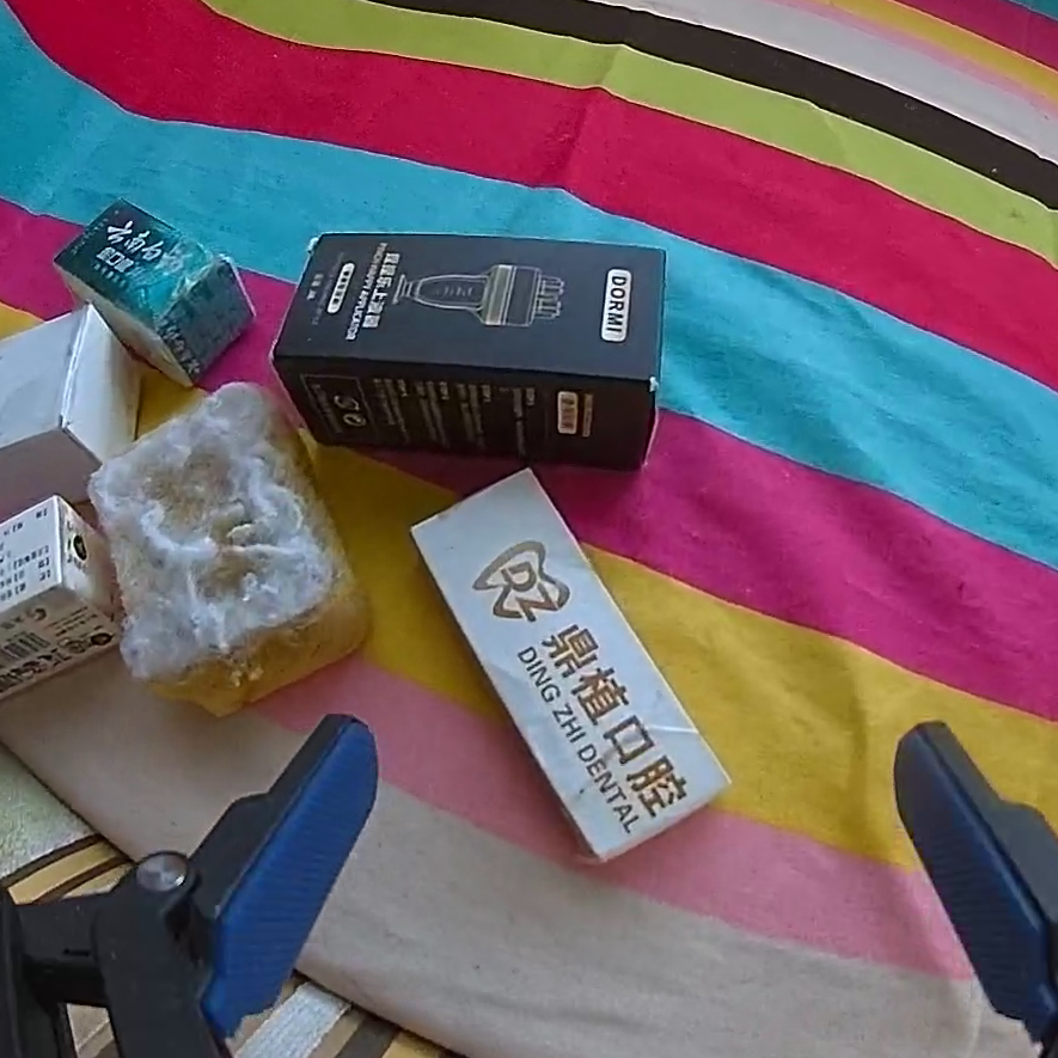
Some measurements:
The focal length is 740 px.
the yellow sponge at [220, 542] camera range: 12.9 centimetres
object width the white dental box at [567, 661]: 2.9 centimetres
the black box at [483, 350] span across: 5.0 centimetres
